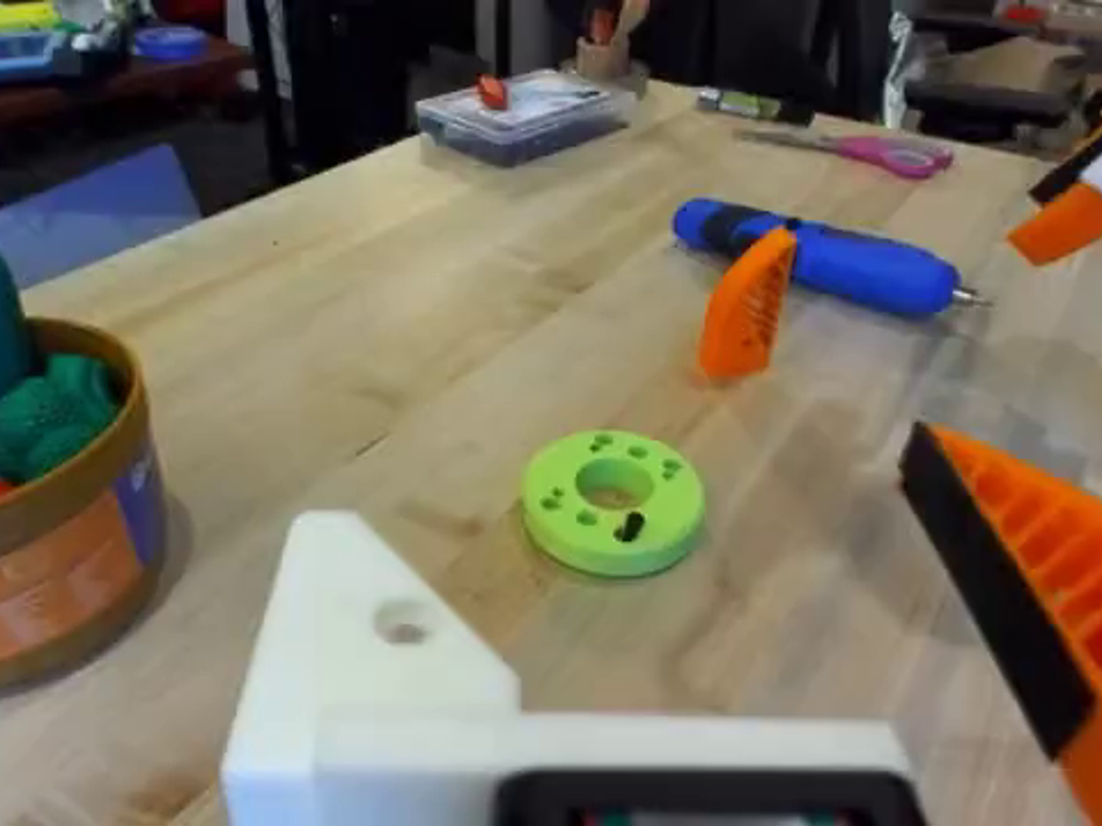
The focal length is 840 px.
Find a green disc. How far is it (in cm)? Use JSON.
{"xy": [609, 485], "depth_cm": 42.7}
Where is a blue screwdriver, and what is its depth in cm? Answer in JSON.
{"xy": [891, 276], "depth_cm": 55.9}
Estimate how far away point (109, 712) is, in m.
0.324
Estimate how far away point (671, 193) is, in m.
0.752
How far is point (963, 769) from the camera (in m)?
0.313
